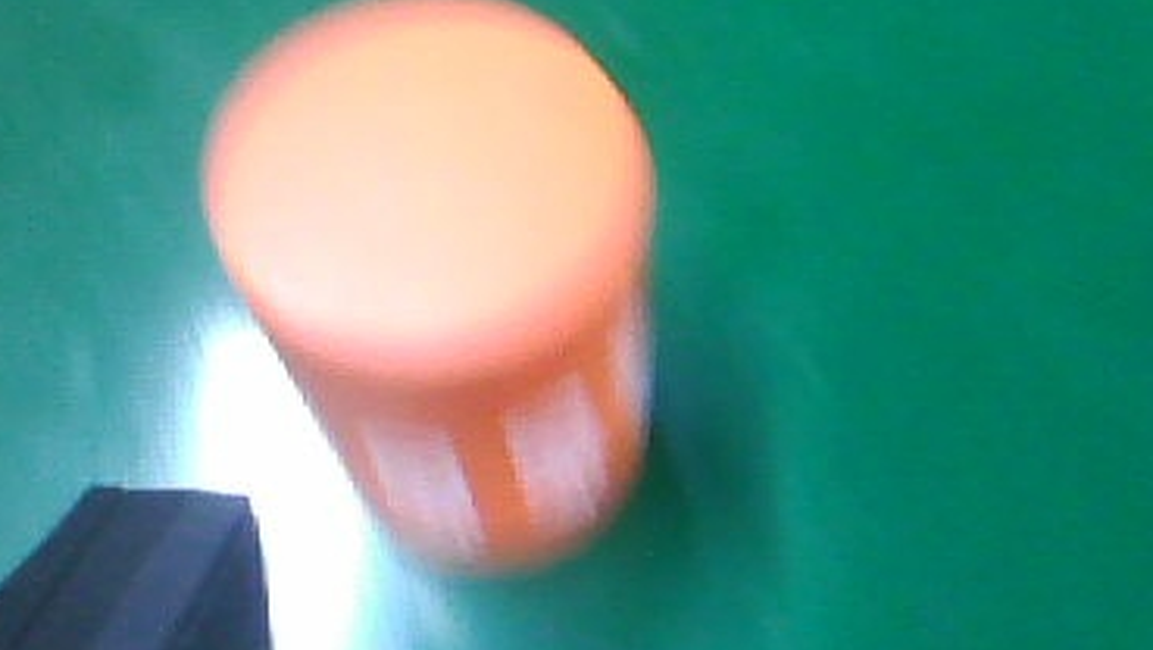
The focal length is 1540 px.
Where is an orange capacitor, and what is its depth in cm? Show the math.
Location: (426, 176)
Endpoints: (293, 373), (648, 156)
Size in the image = sqrt((648 - 293)^2 + (373 - 156)^2) = 416 px
True size ≈ 4.6 cm
Depth = focal length * true size / size in the image = 1540 * 4.6 / 416 = 17.0 cm
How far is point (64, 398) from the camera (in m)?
0.235
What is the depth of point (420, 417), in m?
0.173
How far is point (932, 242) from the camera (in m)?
0.260
